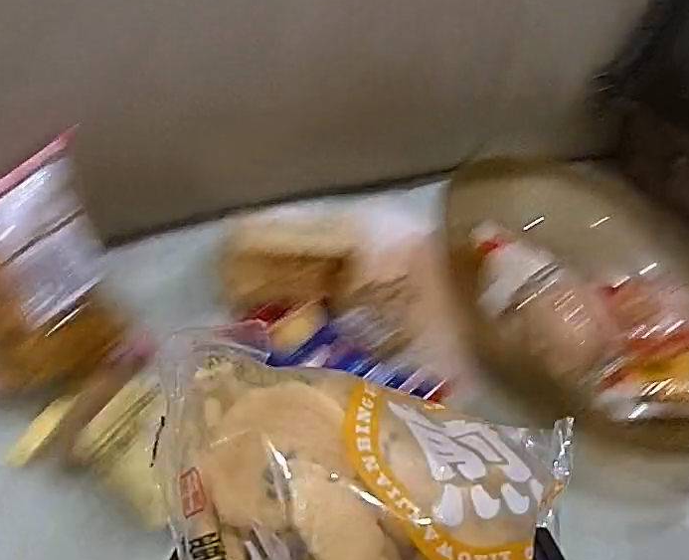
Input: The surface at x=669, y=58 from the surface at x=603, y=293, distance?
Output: The 3D distance between the surface at x=669, y=58 and the surface at x=603, y=293 comes to 308 millimetres.
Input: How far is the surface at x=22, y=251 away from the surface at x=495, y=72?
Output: The vector from the surface at x=22, y=251 to the surface at x=495, y=72 has a length of 392 millimetres.
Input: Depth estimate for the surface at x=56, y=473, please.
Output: Looking through the camera, the surface at x=56, y=473 is about 250 millimetres away.
